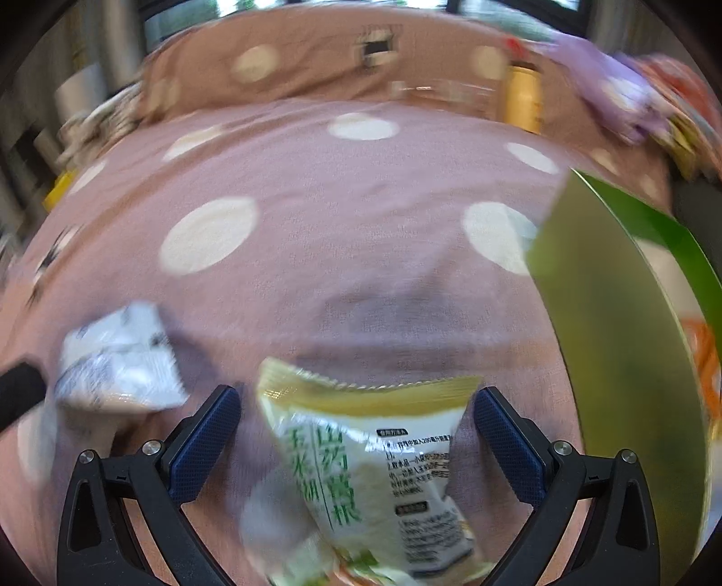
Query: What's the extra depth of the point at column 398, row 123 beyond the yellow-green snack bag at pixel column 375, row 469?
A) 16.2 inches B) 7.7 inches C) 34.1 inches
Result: B) 7.7 inches
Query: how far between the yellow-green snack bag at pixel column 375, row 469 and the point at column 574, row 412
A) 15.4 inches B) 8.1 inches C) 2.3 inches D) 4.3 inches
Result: D) 4.3 inches
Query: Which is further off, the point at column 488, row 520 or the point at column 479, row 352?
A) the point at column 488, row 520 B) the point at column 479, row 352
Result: B) the point at column 479, row 352
